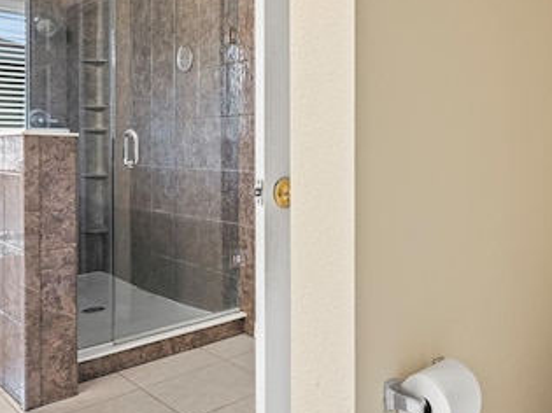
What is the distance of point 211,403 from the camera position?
93.9 inches

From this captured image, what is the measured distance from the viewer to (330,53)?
91cm

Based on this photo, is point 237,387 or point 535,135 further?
point 237,387

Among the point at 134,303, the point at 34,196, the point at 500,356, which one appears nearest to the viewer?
the point at 500,356

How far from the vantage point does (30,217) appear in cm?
247

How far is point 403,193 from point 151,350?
2232 millimetres

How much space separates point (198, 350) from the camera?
9.91 ft

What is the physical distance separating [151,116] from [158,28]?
0.53 meters

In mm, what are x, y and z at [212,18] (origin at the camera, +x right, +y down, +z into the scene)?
(-339, -1099, 3388)

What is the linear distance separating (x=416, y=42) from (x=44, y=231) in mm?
1948

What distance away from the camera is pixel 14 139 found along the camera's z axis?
8.40 ft

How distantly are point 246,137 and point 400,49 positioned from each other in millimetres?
2281

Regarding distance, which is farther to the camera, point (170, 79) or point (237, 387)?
point (170, 79)

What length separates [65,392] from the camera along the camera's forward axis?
253 cm

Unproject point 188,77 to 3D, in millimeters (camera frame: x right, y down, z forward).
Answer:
(-496, -776, 3524)

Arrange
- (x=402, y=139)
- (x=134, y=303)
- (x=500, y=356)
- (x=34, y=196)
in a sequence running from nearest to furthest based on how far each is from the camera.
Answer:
(x=402, y=139) → (x=500, y=356) → (x=34, y=196) → (x=134, y=303)

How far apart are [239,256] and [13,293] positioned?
45.3 inches

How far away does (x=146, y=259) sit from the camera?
3693 millimetres

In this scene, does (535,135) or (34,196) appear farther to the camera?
(34,196)

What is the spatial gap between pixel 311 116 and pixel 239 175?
236cm

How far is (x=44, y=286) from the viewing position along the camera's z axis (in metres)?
2.49

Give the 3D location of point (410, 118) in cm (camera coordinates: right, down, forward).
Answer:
(25, -16, 98)

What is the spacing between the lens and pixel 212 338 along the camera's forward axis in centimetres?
313
